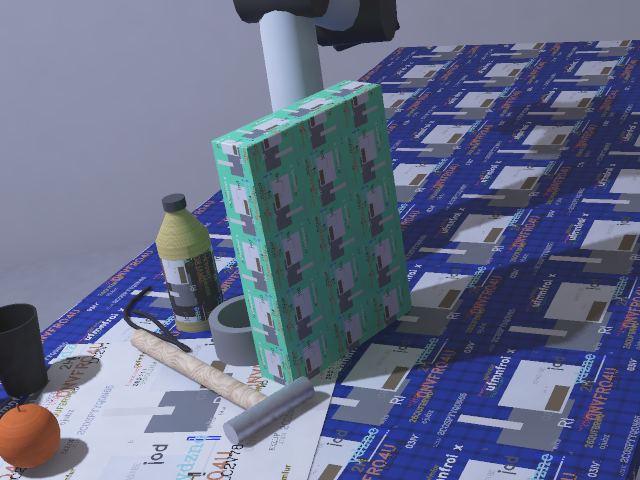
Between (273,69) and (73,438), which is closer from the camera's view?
(73,438)

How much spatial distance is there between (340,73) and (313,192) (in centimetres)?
270.3

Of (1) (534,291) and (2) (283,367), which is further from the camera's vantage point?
(1) (534,291)

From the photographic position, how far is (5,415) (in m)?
1.141

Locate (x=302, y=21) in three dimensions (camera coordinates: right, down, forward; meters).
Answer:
(-0.022, -0.280, 1.340)

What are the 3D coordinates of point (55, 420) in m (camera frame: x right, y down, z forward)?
(-0.291, 0.198, 1.151)

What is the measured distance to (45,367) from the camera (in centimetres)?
131.1

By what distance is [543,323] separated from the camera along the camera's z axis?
125.9 cm

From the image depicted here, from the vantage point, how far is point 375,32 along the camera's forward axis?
4.760 ft

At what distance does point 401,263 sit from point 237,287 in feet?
0.921

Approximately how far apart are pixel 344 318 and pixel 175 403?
0.729 feet

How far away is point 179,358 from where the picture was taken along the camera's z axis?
127.0 cm

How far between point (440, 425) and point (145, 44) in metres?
2.840

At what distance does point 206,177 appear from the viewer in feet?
12.871

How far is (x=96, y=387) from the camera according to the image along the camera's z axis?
50.64 inches

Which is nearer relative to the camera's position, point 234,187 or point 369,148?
point 234,187

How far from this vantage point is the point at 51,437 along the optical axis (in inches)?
44.66

